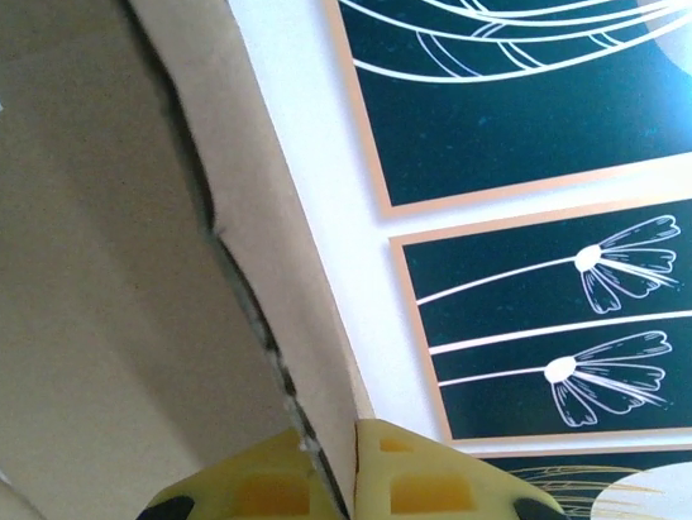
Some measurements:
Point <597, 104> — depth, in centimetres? I'd say 38.4 cm.
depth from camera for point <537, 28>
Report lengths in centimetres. I'd estimate 35.9 cm.
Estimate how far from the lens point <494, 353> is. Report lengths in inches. Around 21.5 in.
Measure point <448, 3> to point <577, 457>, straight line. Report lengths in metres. Close to 0.557 m.
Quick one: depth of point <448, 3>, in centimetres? About 35.7 cm.
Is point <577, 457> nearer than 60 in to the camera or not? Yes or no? Yes.
